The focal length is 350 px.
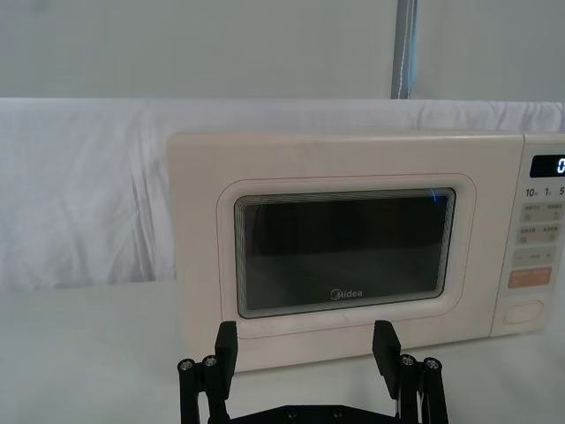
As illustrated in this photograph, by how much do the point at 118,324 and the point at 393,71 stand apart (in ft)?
2.779

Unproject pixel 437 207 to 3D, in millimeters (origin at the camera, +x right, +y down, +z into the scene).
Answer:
(158, -5, 360)

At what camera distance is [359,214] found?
34.5 centimetres

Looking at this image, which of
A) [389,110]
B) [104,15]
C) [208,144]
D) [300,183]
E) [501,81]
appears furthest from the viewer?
[501,81]

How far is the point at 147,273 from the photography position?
65.6 centimetres

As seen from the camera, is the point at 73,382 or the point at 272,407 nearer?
the point at 272,407

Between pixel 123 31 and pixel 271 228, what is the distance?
2.298ft

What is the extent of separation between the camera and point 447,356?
0.399 metres

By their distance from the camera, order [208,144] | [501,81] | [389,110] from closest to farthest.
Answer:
[208,144]
[389,110]
[501,81]

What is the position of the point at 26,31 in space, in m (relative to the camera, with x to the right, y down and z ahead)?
(-0.544, -0.380, 0.729)

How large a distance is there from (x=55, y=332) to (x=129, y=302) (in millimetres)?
101

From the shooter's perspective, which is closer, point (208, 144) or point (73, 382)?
point (208, 144)

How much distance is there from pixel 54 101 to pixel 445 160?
0.602 meters

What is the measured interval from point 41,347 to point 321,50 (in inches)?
32.28

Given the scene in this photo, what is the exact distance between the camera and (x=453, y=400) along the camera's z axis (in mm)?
341

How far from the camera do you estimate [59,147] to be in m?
0.578

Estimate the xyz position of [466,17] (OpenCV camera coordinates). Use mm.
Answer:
(475, -510, 905)

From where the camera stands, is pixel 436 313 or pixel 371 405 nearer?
pixel 371 405

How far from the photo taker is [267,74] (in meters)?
0.860

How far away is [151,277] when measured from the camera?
0.659 m

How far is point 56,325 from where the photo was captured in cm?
47.4

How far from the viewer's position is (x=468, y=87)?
0.960 m

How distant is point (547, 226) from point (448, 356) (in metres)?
0.185
